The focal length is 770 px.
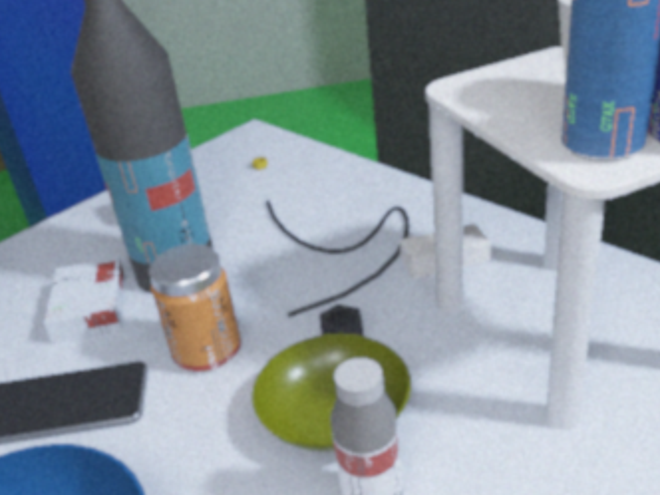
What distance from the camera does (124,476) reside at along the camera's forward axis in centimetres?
51.4

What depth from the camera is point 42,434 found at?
0.636 meters

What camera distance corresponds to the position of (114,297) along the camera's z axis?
0.752 meters

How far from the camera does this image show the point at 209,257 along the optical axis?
25.83 inches

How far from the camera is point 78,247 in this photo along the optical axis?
889 millimetres

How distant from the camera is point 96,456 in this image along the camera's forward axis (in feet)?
1.726

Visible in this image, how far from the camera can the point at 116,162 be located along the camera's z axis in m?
0.708

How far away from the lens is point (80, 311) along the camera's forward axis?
738 millimetres

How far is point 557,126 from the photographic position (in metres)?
0.537
